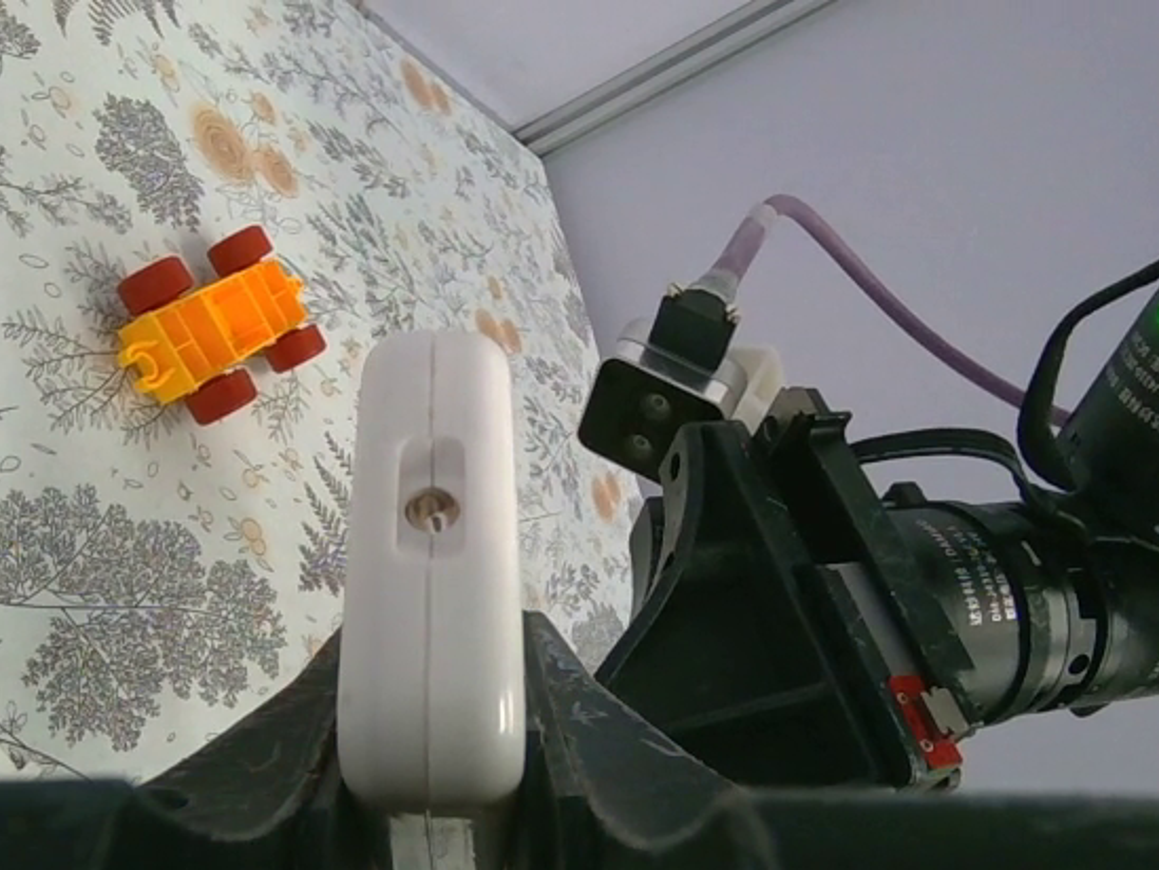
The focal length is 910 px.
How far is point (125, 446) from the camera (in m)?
0.333
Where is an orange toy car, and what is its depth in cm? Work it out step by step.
Pixel: (210, 326)
Endpoints: (176, 256), (249, 402)
Apparent size = √((249 − 176)² + (402 − 256)²) = 163 px
True size ≈ 6.0 cm
Distance from the camera = focal length × true size / apparent size = 910 × 6.0 / 163 = 33.5 cm
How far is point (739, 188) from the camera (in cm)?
84.0
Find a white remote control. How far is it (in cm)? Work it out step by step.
Pixel: (431, 571)
Endpoints: (343, 646), (520, 646)
Apparent size = 520 − 343 = 177 px
True size ≈ 1.6 cm
Distance from the camera = focal length × true size / apparent size = 910 × 1.6 / 177 = 8.2 cm
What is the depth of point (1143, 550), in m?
0.224
